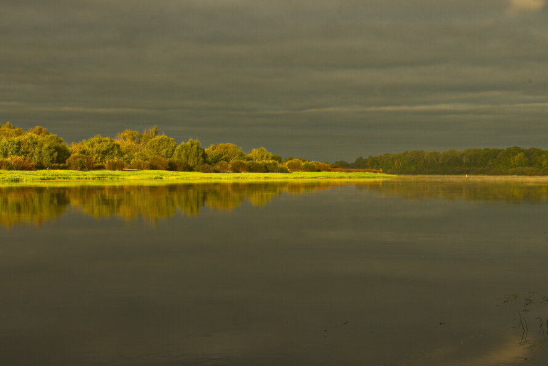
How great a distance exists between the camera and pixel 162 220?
109ft

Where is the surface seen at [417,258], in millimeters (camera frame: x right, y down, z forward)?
(5113, 2686, 20160)

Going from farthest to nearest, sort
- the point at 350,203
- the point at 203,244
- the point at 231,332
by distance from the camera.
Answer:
the point at 350,203
the point at 203,244
the point at 231,332

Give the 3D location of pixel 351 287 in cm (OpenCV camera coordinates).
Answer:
(208, 281, 1542)

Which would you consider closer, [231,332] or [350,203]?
[231,332]

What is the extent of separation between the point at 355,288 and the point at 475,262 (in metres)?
6.21

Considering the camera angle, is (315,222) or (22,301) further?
(315,222)

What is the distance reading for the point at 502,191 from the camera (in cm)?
7765

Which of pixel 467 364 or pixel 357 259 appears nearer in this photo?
pixel 467 364

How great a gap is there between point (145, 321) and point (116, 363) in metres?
2.60

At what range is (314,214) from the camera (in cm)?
3901

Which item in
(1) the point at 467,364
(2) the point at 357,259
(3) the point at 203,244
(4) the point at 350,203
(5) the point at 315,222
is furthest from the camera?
(4) the point at 350,203

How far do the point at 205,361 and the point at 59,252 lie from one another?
14.0 metres

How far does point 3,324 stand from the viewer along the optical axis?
39.1 ft

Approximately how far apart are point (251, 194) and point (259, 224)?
32368 millimetres

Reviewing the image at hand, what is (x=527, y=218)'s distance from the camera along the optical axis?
35.7m

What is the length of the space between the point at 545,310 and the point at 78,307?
34.6 feet

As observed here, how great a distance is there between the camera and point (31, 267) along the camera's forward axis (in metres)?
18.6

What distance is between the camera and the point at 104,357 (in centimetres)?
969

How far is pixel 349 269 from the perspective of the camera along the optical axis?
1817cm

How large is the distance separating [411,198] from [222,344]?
52046 mm

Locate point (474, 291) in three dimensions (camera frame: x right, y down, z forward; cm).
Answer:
(524, 283, 1470)

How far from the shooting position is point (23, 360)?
9.64 m
